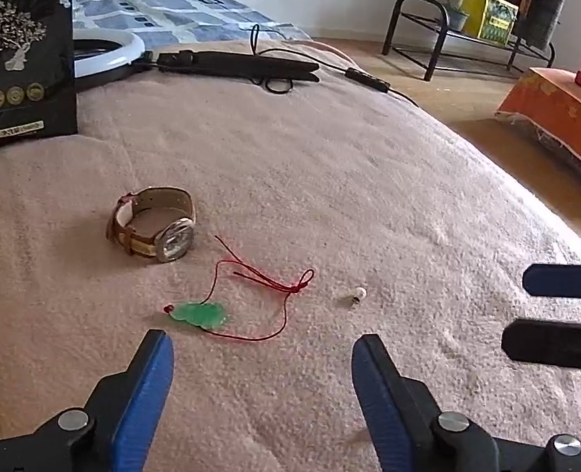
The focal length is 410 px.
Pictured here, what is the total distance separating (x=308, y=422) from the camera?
0.197 metres

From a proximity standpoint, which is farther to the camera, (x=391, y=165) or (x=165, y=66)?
(x=165, y=66)

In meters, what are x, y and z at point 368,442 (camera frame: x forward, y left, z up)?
(0.194, -0.042, -0.107)

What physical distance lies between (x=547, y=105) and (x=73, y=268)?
1749 millimetres

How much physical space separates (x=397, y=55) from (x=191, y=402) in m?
2.190

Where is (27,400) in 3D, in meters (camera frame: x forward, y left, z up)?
(0.165, 0.131, -0.084)

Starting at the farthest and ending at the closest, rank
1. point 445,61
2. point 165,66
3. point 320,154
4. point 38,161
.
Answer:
1. point 445,61
2. point 165,66
3. point 320,154
4. point 38,161

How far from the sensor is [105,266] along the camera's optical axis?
24.1 cm

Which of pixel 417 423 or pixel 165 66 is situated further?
pixel 165 66

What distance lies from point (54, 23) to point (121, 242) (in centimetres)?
21.8

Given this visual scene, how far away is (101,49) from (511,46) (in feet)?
8.467

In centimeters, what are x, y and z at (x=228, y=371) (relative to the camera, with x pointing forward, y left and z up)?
(20.9, 3.2, -7.2)

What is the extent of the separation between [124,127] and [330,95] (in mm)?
272

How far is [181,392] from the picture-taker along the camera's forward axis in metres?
0.194

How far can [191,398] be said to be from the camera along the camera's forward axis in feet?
0.631

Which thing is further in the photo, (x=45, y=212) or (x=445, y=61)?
(x=445, y=61)

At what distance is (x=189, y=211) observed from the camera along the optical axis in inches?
10.96

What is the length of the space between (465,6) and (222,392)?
232.4 cm

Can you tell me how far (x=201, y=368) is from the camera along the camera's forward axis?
207mm

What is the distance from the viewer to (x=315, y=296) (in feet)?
0.857

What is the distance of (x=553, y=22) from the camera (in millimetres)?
1889

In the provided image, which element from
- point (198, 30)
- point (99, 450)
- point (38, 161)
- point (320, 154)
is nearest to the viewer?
point (99, 450)

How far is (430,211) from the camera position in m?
0.361
